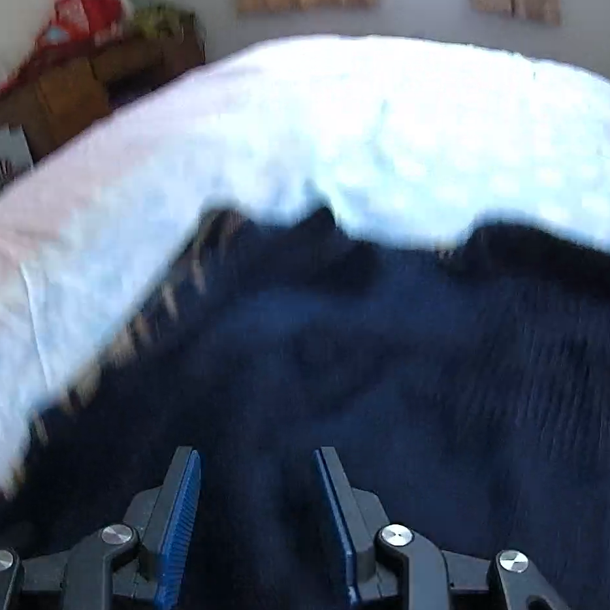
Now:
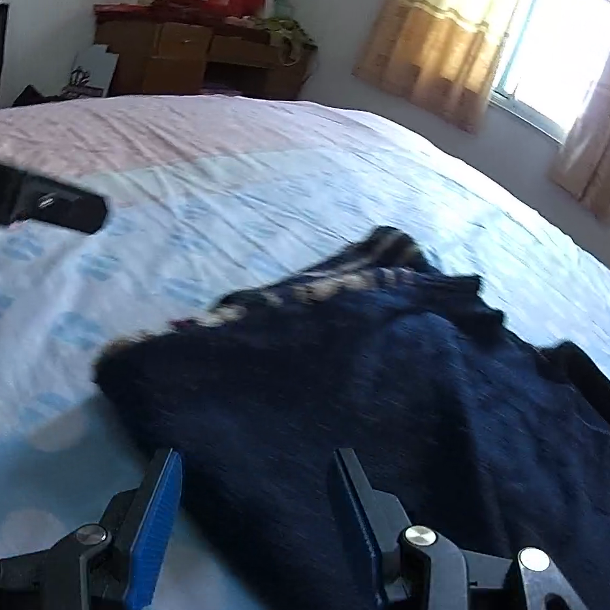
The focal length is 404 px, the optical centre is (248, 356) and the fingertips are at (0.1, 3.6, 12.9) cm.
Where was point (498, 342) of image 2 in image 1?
[379, 276]
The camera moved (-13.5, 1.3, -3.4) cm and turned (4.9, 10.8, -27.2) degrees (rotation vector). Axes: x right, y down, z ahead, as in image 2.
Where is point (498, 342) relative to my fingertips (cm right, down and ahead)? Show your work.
In image 1: (379, 276)
Lens distortion: too large to triangulate
Estimated depth ~ 23.9 cm
Right of the camera ~ 17.2 cm
Down from the camera ~ -1.0 cm
Offset = (right, down, depth) - fingertips = (17.2, -1.0, 23.9) - (0.1, 3.6, 12.9) = (17.1, -4.6, 11.0) cm
If I closed now, would that point be between the fingertips? no
